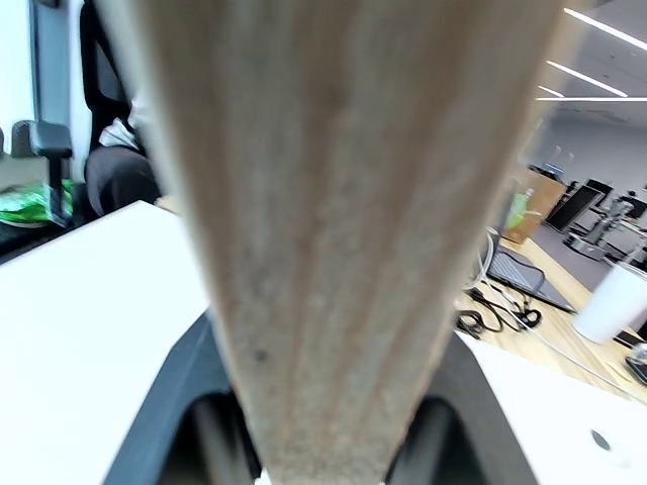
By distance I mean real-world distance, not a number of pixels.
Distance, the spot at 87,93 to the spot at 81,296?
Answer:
93.5 cm
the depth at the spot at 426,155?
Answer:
4.0 cm
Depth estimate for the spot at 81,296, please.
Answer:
33.8 cm
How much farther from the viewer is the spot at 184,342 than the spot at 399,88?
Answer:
3.0 cm
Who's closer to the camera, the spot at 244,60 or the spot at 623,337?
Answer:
the spot at 244,60
